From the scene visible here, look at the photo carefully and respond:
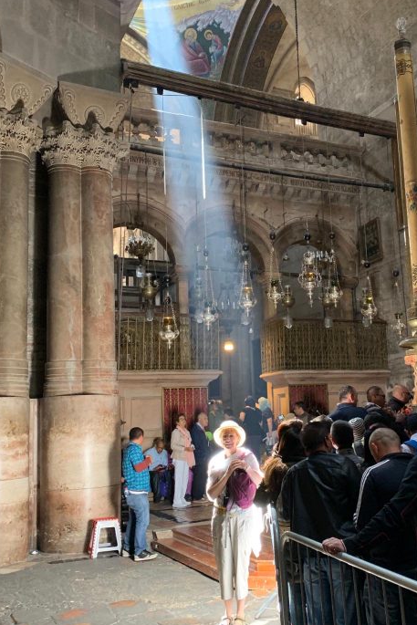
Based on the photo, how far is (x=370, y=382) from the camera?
1503 centimetres

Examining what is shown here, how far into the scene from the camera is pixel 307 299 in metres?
19.1

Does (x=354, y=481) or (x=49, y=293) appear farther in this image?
(x=49, y=293)

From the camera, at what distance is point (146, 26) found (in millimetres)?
23644

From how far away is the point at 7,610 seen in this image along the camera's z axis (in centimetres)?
467

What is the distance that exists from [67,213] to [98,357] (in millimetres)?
1738

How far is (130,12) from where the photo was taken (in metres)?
8.26

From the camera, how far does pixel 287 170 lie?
46.4 ft

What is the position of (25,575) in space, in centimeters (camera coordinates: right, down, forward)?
(-170, 244, 569)

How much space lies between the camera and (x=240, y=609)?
423 centimetres

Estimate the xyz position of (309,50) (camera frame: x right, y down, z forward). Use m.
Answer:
(2.75, -7.10, 16.36)

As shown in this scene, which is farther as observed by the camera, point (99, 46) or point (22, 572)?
point (99, 46)

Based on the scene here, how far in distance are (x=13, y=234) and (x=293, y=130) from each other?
62.4 feet

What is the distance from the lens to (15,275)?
21.9 feet

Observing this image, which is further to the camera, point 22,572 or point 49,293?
point 49,293

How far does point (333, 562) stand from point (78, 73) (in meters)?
6.43

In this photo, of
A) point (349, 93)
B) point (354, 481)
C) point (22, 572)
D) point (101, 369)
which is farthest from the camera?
point (349, 93)

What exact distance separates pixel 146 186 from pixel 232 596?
410 inches

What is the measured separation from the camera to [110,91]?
7477 mm

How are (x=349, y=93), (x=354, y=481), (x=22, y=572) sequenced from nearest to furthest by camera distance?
(x=354, y=481) → (x=22, y=572) → (x=349, y=93)

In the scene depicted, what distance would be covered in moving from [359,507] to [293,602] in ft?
2.95

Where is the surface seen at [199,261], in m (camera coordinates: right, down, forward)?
(-0.24, -1.35, 16.04)

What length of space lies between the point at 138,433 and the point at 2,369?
159 centimetres
